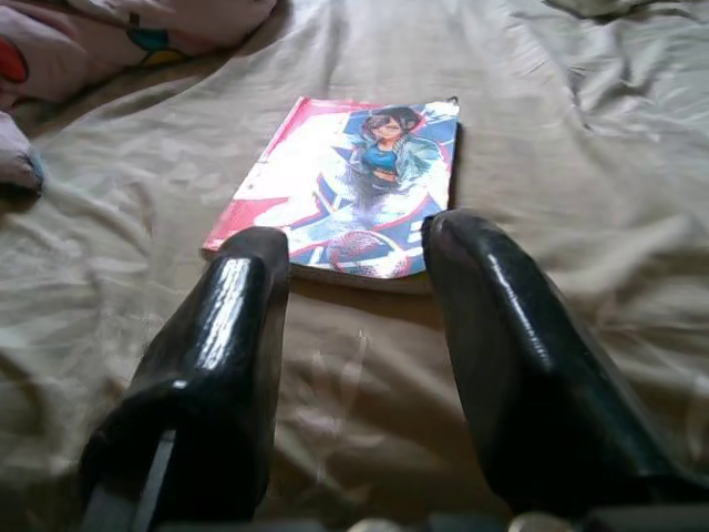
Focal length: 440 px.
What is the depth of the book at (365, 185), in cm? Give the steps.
Actual span ≈ 15.0 cm
Edge pixels: (250, 169), (449, 197)
Apparent span = √((449 - 250)² + (197 - 169)²) = 201 px
Distance = focal length · actual span / apparent span = 440 · 15.0 / 201 = 32.8 cm
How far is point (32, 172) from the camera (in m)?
0.34
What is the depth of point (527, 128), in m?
0.37
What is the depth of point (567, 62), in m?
0.45
